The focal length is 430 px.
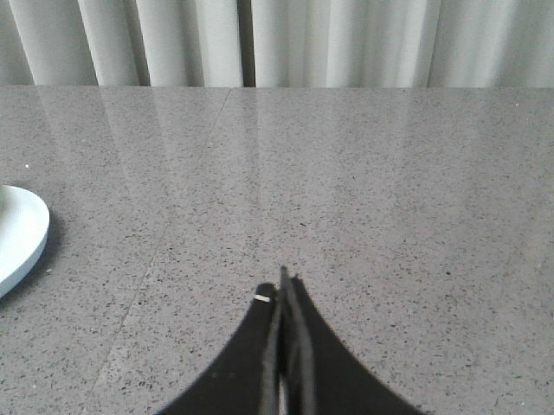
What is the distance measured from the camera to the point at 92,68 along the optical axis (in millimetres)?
727

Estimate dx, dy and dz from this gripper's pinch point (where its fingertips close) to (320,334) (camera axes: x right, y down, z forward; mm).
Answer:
(6, -5, -32)

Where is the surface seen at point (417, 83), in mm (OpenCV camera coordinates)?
(227, -181, 678)

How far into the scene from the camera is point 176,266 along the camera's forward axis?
1.132 feet

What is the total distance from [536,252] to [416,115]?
0.923 ft

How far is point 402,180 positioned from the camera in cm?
44.7

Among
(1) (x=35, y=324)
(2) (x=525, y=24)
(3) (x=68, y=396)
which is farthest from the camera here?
(2) (x=525, y=24)

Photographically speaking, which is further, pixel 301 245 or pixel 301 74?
pixel 301 74

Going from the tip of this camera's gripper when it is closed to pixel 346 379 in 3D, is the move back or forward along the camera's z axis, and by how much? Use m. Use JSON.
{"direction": "back", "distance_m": 0.047}

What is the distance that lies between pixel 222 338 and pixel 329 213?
165 mm

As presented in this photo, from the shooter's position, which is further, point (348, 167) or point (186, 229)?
point (348, 167)

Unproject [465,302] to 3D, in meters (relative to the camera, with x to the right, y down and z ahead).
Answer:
(0.137, 0.075, 0.308)

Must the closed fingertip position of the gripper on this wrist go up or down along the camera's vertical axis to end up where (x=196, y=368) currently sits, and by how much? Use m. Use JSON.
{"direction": "down", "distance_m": 0.075}

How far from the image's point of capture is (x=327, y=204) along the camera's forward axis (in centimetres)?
41.2

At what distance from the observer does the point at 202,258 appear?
352 mm

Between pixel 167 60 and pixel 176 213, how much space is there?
377 millimetres

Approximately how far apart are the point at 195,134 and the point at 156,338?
31.6 centimetres

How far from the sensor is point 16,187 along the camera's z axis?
45.2cm

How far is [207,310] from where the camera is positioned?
30.6 centimetres

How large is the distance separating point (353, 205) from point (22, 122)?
472mm

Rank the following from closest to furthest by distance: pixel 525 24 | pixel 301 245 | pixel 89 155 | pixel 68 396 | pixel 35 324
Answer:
pixel 68 396 → pixel 35 324 → pixel 301 245 → pixel 89 155 → pixel 525 24

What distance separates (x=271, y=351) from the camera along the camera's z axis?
79 mm

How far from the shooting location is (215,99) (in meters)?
0.65

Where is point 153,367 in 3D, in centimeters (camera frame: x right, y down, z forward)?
(-7.6, 10.7, 27.0)

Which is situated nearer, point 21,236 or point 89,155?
point 21,236

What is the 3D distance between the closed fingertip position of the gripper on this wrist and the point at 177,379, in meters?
0.18

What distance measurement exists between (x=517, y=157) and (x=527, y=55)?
0.898 ft
